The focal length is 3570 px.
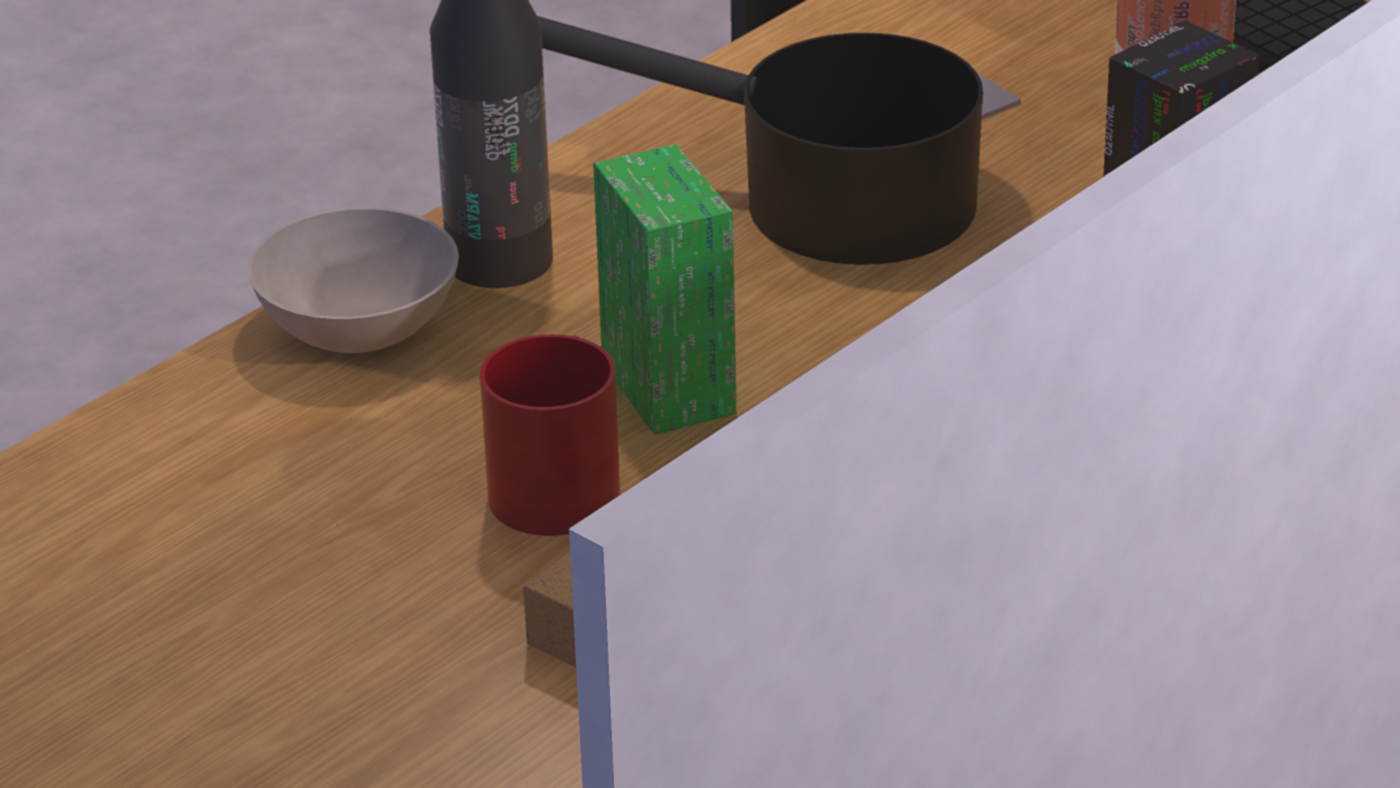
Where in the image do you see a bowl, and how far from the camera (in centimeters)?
[354,276], 249.7 centimeters

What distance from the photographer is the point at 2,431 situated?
3640 mm

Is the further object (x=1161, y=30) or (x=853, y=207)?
(x=1161, y=30)

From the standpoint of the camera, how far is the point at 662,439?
234.6cm

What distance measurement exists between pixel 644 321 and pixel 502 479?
5.78 inches

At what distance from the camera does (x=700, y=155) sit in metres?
2.649

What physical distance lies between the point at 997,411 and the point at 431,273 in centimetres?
83.3

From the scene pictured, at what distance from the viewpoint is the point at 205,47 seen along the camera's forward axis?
4.306 m

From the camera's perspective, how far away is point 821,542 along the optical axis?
1637mm

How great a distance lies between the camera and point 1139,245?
1.760 meters

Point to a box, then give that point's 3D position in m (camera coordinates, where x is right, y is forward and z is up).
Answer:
(666, 287), at (-0.021, 2.290, 0.068)

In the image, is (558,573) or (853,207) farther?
(853,207)

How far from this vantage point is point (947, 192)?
2.510 m

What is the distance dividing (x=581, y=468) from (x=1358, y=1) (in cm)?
88.2

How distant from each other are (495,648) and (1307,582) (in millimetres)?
489

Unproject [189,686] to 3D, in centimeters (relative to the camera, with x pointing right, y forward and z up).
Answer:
(-30.6, 214.2, -17.5)

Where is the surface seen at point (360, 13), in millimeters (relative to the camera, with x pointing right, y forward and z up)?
(-415, 4370, 466)

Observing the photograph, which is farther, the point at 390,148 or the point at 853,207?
the point at 390,148

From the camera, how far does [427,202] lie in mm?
3996
